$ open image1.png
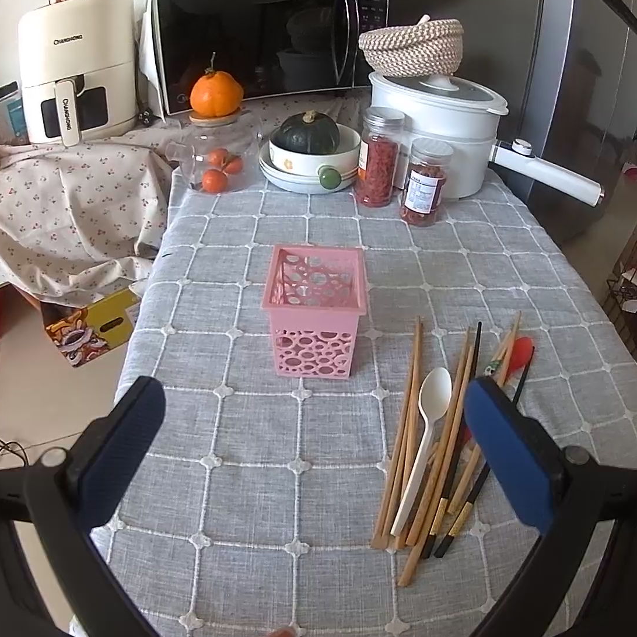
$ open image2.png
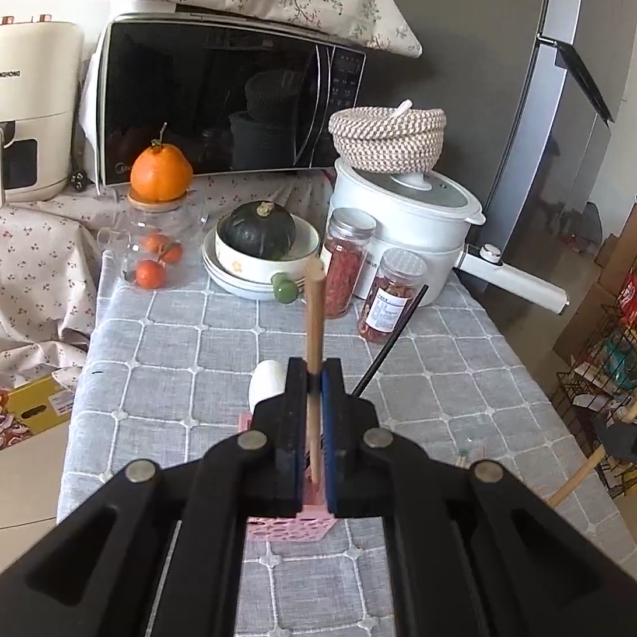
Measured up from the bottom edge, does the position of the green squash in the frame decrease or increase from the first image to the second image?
decrease
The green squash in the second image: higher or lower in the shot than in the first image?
lower
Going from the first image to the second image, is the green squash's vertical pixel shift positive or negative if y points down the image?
positive
